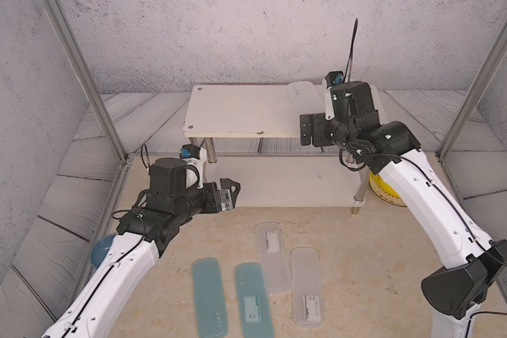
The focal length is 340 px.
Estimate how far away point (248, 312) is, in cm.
85.6
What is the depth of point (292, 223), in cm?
104.6
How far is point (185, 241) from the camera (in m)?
1.012
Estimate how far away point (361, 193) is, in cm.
99.5
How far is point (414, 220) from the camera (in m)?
0.537
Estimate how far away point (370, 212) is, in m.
1.075
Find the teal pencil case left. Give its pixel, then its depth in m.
(212, 319), 0.846 m
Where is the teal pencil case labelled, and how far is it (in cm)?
(253, 299), 87.6 cm
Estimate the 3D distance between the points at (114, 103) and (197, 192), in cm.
61.3
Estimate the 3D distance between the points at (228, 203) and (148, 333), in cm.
42.0
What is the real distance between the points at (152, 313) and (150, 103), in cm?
64.7
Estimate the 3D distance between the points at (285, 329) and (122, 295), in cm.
49.5
